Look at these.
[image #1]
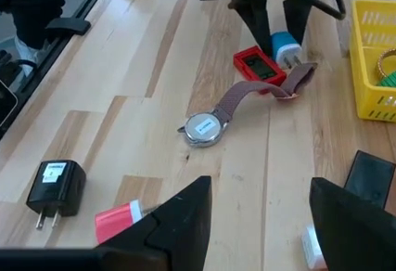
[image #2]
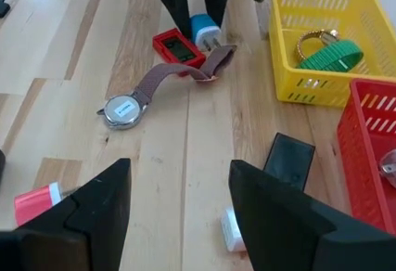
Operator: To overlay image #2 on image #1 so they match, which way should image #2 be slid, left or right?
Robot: right
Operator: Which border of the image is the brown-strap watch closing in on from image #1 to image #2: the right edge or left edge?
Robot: left edge
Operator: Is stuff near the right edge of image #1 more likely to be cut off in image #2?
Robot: no
